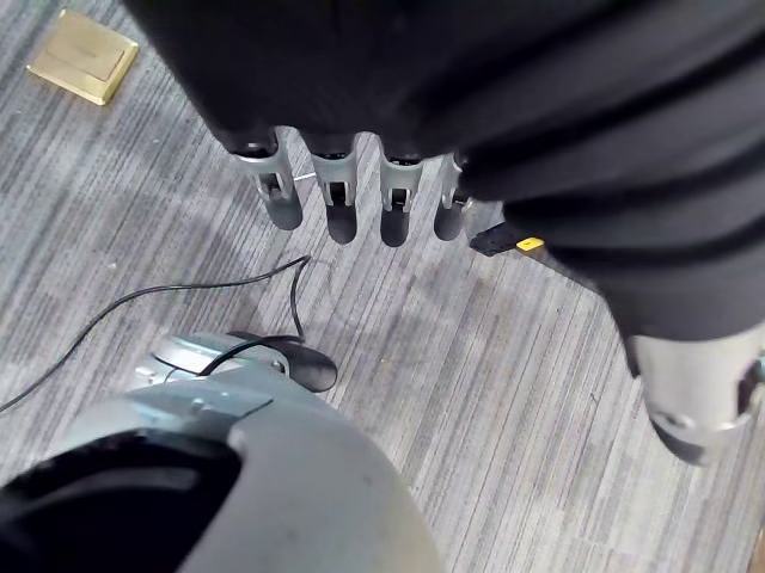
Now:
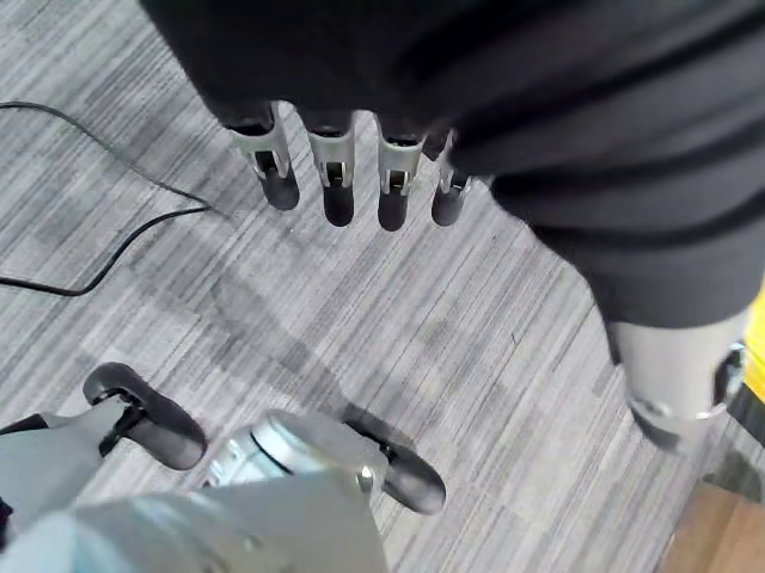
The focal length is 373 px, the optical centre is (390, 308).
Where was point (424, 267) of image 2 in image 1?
[503, 357]
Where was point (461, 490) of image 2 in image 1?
[573, 546]
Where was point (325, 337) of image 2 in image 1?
[429, 446]
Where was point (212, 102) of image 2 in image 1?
on the gripper
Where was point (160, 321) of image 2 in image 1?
hidden
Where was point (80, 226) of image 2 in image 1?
hidden
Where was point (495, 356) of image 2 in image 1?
[580, 419]
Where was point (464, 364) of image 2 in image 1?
[554, 435]
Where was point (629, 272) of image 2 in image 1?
on the gripper
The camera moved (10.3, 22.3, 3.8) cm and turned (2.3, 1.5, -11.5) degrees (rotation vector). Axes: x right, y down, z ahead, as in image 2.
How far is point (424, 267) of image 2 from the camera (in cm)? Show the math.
Same point in image 1: (503, 357)
Lens distortion: small
Corrected for the turn = (503, 357) rotated by (-2.3, -1.5, 11.5) degrees = (480, 392)
Parallax in y = 392 − 267 = 125 px
Pixels from centre = 392 − 308 = 84 px
Depth = (focal length × move down − pixels from centre × move ahead) / parallax = (373 × 22.3 − 84 × 3.8) / 125 = (8317.9 − 319.2) / 125 = 7998.7 / 125 = 64.0 cm
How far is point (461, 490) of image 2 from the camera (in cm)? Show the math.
Same point in image 1: (573, 546)
Lens distortion: small
Corrected for the turn = (573, 546) rotated by (-2.3, -1.5, 11.5) degrees = (513, 597)
Parallax in y = 597 − 490 = 107 px
Pixels from centre = 597 − 308 = 289 px
Depth = (focal length × move down − pixels from centre × move ahead) / parallax = (373 × 22.3 − 289 × 3.8) / 107 = (8317.9 − 1098.2) / 107 = 7219.7 / 107 = 67.5 cm
